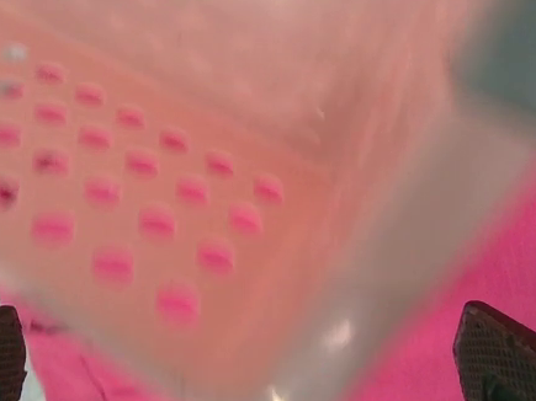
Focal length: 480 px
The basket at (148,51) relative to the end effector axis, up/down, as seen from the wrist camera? up: 3.4 cm
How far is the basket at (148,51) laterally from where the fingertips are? left: 3.0 cm
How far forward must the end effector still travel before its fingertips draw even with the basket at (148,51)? 8.9 cm
